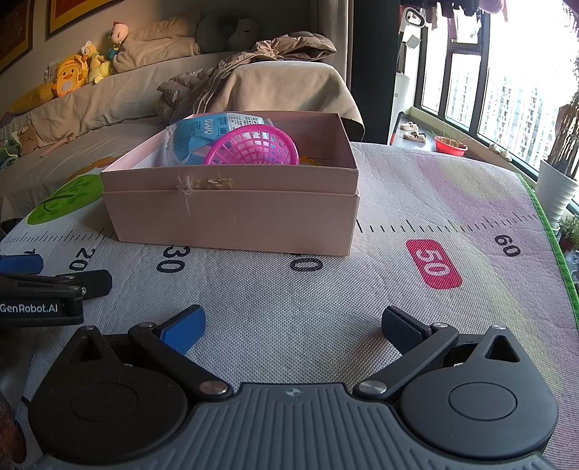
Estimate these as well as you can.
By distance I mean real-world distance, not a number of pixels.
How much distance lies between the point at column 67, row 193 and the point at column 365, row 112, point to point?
That's roughly 112.1 centimeters.

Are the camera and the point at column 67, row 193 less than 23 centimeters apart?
no

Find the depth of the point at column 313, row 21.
Roughly 76.5 centimeters from the viewpoint.

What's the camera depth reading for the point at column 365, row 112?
105.0 centimeters, roughly.

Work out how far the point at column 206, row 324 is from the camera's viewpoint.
Somewhere near 14.8 centimeters.

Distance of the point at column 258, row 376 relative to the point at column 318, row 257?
~9.7 centimeters

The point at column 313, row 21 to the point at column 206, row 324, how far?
It's about 109.8 centimeters.

